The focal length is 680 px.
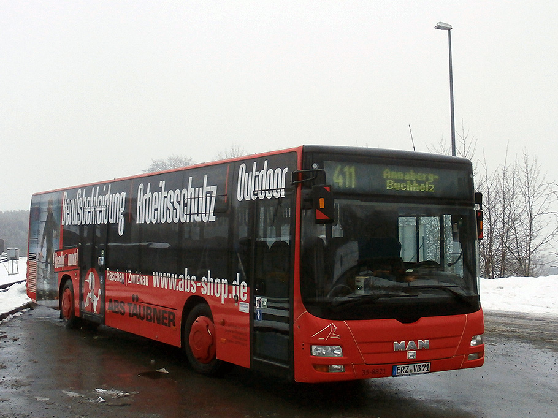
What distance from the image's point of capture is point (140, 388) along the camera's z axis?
27.4 feet

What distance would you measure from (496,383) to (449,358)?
5.53 ft

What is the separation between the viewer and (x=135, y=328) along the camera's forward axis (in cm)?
1113

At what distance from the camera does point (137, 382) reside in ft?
28.6

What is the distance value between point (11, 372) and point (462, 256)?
6.16 m

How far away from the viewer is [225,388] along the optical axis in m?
8.44

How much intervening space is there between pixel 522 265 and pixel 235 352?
2348 centimetres

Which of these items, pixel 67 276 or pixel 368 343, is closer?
pixel 368 343

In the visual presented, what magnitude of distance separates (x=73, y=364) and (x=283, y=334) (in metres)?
4.16

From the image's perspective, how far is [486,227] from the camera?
29.6m

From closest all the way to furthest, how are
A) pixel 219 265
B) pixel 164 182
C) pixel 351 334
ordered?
pixel 351 334 → pixel 219 265 → pixel 164 182

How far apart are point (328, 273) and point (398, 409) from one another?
1.72 m

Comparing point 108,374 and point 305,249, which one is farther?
point 108,374

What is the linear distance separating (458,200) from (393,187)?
3.01 ft

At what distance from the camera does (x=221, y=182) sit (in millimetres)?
9021

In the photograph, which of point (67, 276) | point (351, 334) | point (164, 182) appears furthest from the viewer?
point (67, 276)

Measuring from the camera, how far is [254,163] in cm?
833

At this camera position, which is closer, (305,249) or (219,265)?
(305,249)

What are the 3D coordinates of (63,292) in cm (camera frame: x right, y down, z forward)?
(-466, 181, 1464)

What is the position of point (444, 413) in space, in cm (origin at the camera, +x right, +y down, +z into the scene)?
(174, 215, 721)

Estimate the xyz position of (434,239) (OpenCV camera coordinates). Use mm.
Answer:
(1711, 334, 7527)

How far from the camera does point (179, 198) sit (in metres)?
10.1

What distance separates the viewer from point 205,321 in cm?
900
